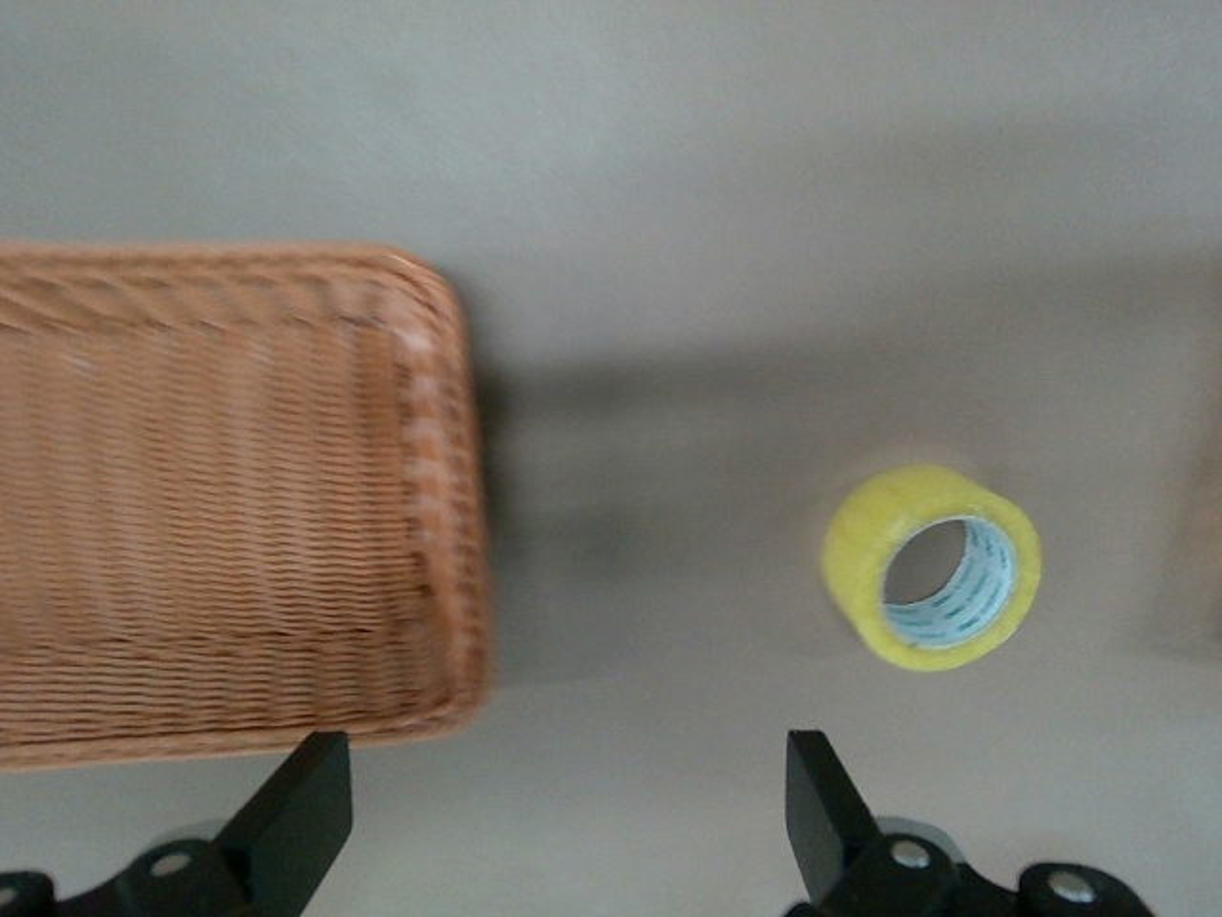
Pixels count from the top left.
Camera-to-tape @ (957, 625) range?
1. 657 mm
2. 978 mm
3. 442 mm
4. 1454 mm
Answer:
3. 442 mm
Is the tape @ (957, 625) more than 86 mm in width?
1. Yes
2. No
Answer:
1. Yes
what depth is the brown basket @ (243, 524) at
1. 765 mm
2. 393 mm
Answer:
2. 393 mm
